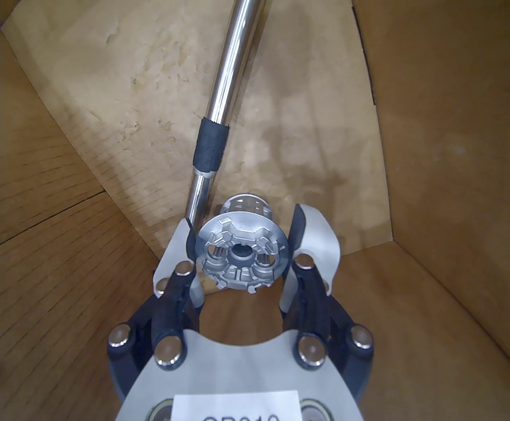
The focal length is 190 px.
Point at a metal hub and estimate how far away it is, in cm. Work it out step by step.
Location: (241, 249)
Opposite edges: (214, 217), (277, 278)
Size in the image = √((277 − 214)² + (278 − 217)²) = 88 px
Physical size ≈ 5.3 cm
Depth = focal length × physical size / size in the image = 190 × 5.3 / 88 = 11.4 cm
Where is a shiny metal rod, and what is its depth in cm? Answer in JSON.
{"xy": [247, 12], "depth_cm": 9.8}
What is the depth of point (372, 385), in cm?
9.7
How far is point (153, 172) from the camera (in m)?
0.161
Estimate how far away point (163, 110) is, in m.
0.138
